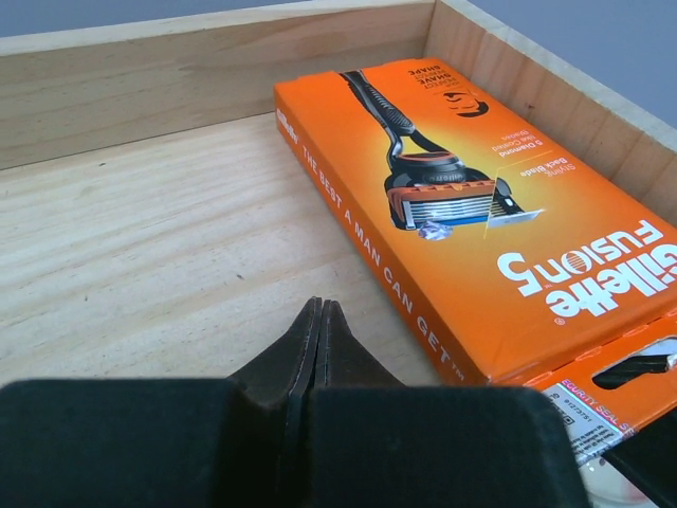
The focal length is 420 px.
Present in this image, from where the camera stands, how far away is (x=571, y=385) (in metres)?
0.12

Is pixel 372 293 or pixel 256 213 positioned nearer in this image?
pixel 372 293

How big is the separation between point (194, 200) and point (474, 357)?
0.449 feet

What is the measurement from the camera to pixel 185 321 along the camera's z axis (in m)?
0.15

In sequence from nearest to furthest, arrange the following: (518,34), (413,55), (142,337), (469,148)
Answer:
1. (142,337)
2. (469,148)
3. (518,34)
4. (413,55)

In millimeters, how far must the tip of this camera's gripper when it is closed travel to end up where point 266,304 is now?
23

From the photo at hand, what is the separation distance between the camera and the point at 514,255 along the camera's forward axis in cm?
14.0

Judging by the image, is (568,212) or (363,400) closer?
(363,400)

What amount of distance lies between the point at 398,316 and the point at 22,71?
18.0cm

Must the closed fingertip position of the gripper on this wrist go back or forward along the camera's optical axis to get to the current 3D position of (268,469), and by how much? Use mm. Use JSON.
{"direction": "back", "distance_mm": 94}

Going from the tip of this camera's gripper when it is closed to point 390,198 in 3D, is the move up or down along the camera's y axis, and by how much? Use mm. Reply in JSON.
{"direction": "up", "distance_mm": 42}

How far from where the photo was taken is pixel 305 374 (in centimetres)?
8.4

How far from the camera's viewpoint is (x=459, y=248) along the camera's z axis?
0.14 metres

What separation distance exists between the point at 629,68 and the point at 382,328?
0.36 metres

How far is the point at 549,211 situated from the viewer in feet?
0.50

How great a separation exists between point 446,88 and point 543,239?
0.360 ft

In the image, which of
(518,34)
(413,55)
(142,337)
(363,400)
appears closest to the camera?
(363,400)

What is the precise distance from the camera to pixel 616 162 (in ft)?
0.54

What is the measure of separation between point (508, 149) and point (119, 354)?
0.17 metres

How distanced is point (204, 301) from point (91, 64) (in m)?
0.12

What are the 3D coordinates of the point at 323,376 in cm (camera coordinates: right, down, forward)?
(-0.4, 2.3, 8.2)

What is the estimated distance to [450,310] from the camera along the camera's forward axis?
127 millimetres

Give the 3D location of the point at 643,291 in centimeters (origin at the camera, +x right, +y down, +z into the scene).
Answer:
(9.6, 1.0, 13.0)

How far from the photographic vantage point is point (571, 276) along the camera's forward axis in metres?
0.13

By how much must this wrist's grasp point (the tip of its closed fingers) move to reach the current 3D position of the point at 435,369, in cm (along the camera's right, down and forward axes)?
(3.9, 1.9, -0.7)

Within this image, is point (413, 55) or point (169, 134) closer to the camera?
point (169, 134)

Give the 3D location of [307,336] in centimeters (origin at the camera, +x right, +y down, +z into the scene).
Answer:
(-0.9, 2.0, 10.9)
